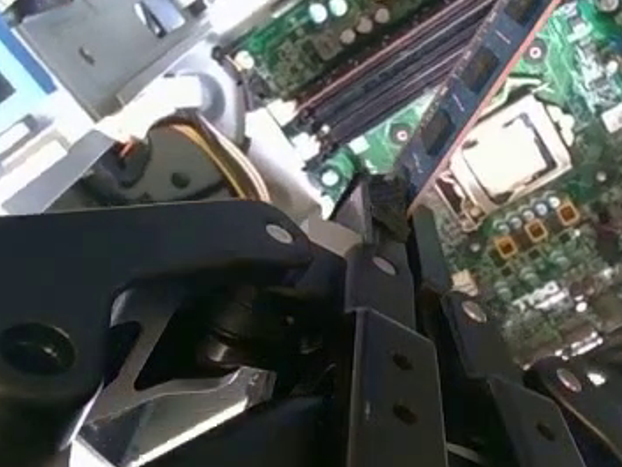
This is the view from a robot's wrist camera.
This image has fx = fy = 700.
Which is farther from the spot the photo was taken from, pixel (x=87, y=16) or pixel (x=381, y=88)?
pixel (x=381, y=88)
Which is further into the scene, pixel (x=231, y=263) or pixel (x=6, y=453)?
pixel (x=231, y=263)
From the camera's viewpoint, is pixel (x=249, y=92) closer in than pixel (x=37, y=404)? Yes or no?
No
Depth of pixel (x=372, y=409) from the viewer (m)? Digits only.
0.078
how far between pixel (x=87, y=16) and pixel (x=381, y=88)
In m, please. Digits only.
0.144
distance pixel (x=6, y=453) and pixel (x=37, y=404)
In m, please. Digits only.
0.006
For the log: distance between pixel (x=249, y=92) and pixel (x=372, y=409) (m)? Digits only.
0.285
